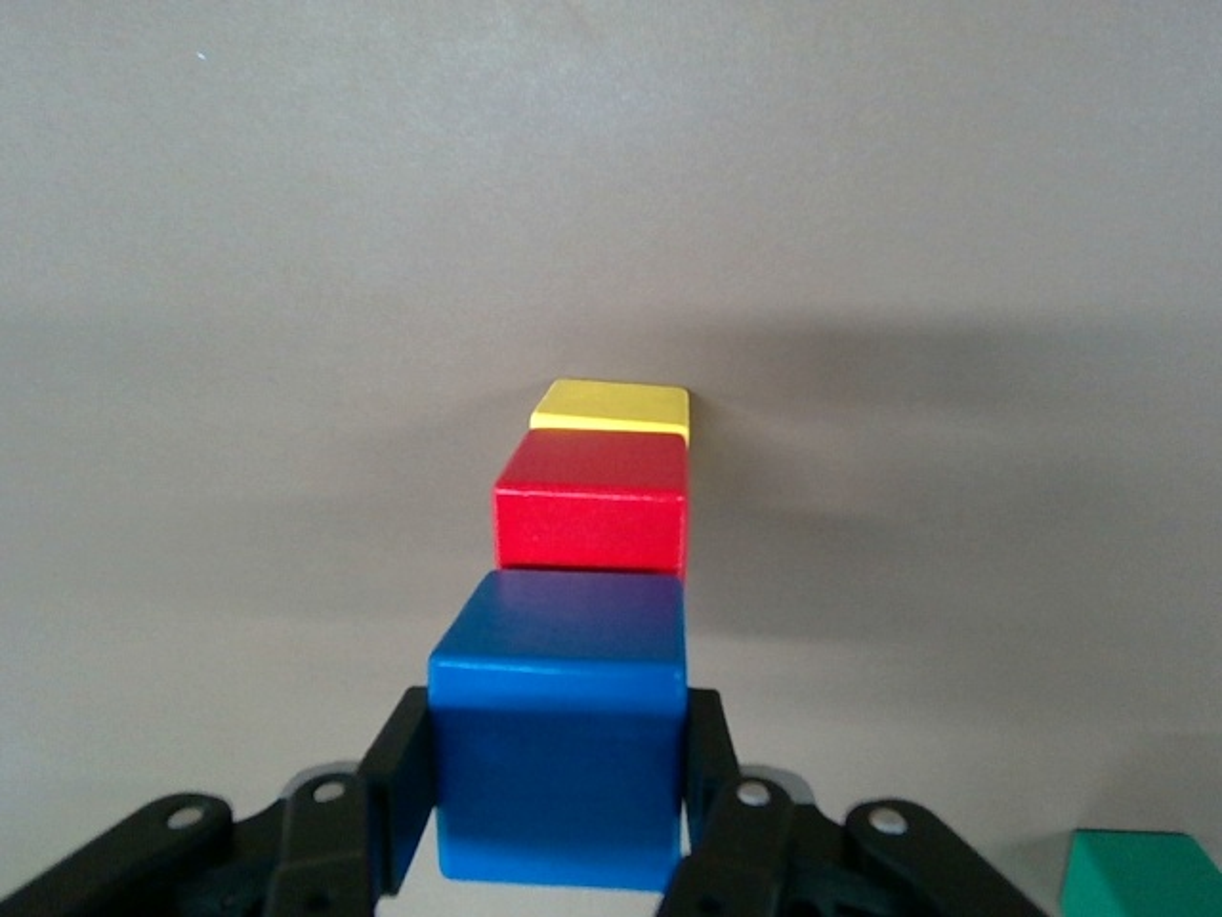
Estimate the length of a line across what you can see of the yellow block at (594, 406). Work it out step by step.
True span ≈ 4.8 cm
Edge pixels: (541, 401), (689, 416)
Span in pixels = √((689 − 541)² + (416 − 401)²) = 149 px
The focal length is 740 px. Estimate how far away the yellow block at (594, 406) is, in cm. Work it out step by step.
Depth = focal length × true span / span in pixels = 740 × 4.8 / 149 = 23.8 cm
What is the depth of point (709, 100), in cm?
23.5
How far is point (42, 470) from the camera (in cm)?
29.9
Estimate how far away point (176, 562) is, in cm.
30.9
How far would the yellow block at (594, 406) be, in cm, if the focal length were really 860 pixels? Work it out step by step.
Depth = focal length × true span / span in pixels = 860 × 4.8 / 149 = 27.7 cm
